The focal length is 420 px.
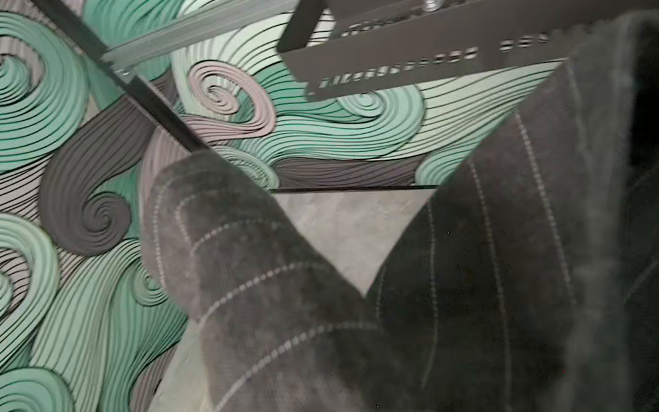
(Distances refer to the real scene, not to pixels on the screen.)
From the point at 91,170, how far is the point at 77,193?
1.92 inches

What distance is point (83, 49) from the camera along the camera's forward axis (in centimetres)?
72.2

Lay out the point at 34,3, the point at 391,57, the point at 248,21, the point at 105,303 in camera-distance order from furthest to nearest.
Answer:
the point at 105,303
the point at 34,3
the point at 248,21
the point at 391,57

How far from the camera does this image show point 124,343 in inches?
33.29

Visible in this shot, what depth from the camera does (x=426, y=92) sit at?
23.18 inches

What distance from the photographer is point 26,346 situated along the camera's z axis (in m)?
0.70

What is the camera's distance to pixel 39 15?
27.55 inches

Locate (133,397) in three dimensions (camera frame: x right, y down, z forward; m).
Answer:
(-0.400, 0.366, 0.861)

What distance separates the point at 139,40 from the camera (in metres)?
0.68

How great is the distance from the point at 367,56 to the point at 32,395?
75.9 centimetres

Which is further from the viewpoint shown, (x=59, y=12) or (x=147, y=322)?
(x=147, y=322)

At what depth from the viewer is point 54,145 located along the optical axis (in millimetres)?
727

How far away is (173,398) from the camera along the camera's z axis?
2.427 feet

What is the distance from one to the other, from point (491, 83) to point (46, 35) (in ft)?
2.39

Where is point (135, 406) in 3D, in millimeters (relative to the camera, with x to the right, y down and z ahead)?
(-399, 383, 863)

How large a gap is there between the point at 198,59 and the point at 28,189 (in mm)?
354

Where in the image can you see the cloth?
(492, 343)

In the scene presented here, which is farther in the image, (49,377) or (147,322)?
(147,322)
